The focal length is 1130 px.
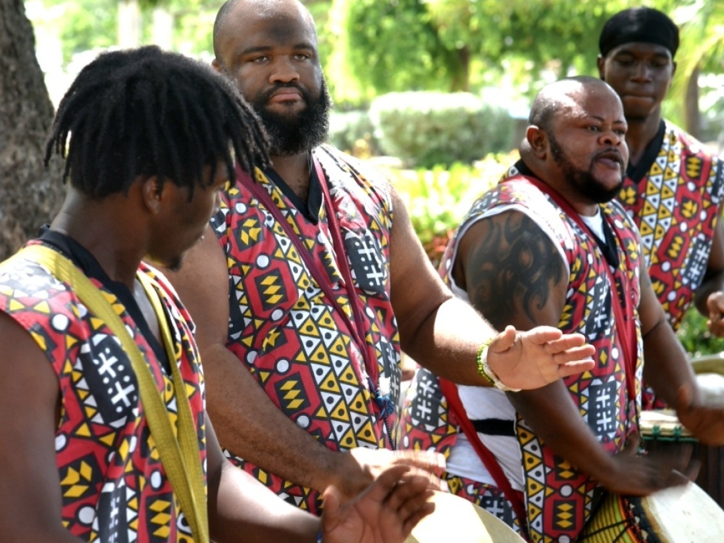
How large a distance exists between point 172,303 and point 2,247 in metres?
2.75

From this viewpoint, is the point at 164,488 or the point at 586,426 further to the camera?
the point at 586,426

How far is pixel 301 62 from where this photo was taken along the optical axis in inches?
127

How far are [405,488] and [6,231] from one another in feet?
10.4

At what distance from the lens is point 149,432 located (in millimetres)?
2115

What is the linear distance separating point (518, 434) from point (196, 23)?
33242 mm

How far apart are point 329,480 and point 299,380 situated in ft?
1.06

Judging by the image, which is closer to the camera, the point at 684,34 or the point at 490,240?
the point at 490,240

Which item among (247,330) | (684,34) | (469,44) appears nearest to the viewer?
(247,330)

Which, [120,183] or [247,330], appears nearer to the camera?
[120,183]

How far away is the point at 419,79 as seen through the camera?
2677 cm

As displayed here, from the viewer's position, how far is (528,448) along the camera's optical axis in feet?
12.4

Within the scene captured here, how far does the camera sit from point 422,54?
25.2m

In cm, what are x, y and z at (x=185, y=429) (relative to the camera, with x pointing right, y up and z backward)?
(-35, -31, -221)

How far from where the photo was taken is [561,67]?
25.9 m

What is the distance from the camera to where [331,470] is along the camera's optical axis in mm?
2873

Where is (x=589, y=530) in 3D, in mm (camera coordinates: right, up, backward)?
(763, -868, -3775)

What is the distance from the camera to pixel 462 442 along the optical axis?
397cm

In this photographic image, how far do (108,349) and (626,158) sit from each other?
256 centimetres

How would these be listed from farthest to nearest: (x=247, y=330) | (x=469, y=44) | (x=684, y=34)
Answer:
(x=469, y=44) → (x=684, y=34) → (x=247, y=330)

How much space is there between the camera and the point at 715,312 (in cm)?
519

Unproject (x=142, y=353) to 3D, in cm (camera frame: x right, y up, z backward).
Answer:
(-41, -15, -212)

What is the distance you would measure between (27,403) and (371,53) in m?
24.1
